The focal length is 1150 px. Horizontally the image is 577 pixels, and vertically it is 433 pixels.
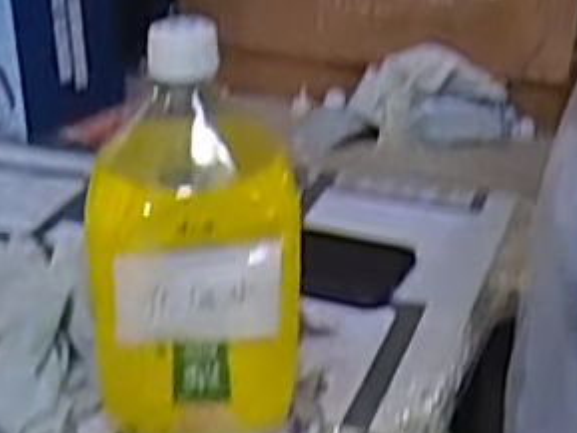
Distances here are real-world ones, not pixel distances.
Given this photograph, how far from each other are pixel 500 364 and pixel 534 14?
0.335 metres

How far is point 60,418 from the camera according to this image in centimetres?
56.7

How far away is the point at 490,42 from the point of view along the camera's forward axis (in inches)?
37.44

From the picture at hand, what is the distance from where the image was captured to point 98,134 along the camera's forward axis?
0.975 meters

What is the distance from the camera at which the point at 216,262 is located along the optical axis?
1.677 feet

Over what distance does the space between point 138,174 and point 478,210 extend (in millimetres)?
337

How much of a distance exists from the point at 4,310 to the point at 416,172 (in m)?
0.368

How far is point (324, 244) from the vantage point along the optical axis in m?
0.763

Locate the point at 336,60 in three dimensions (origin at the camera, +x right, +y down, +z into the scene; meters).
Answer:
(0.039, -0.130, 0.973)

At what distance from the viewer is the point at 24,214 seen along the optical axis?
80.8cm

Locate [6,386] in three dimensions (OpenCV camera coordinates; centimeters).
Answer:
(-14.1, 8.5, 56.9)

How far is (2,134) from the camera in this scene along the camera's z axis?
918 millimetres

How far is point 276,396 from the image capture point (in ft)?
1.801

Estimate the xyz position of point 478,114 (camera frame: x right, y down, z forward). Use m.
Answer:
(0.147, -0.080, 0.921)

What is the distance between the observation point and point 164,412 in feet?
1.781
